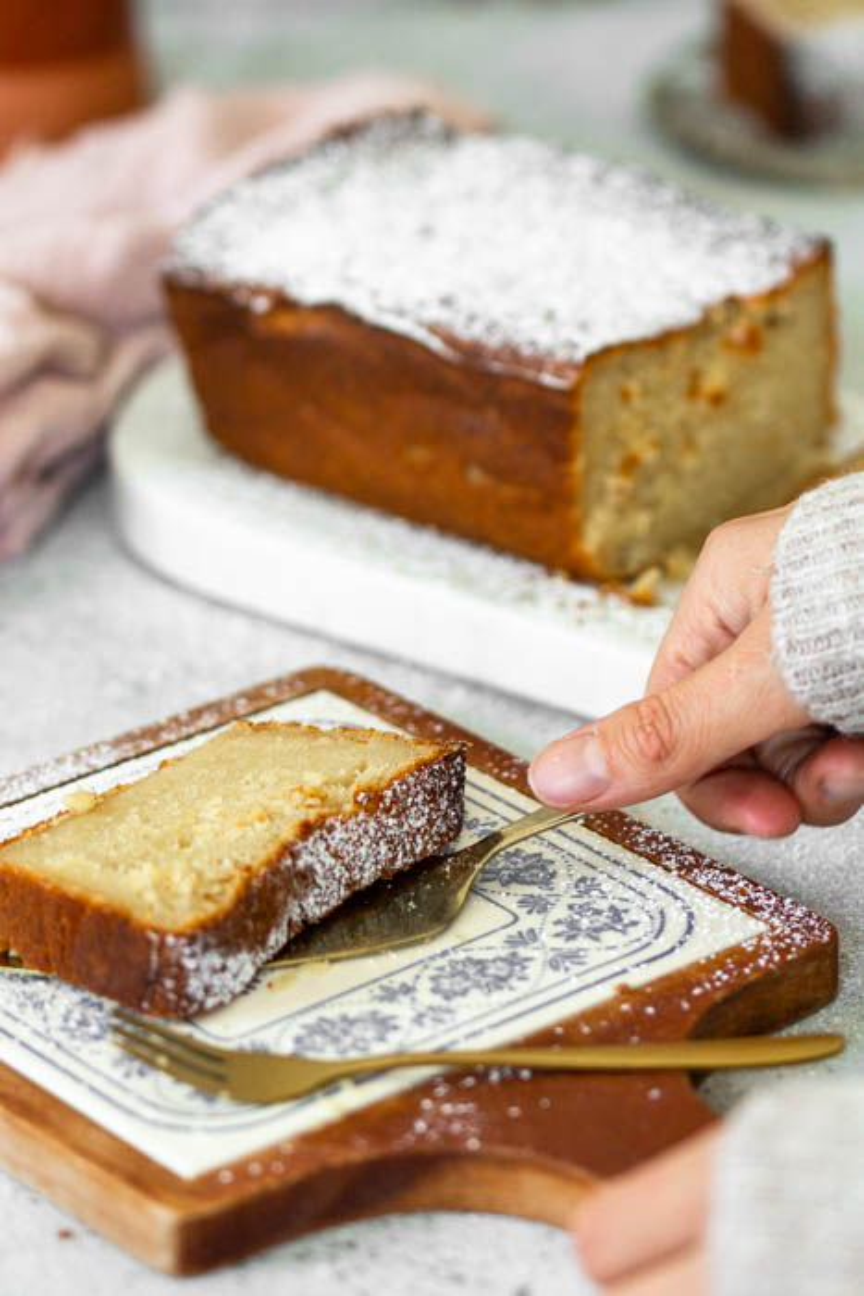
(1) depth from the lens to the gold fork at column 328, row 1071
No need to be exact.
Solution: 57cm
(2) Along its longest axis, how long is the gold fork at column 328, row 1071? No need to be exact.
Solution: 15cm
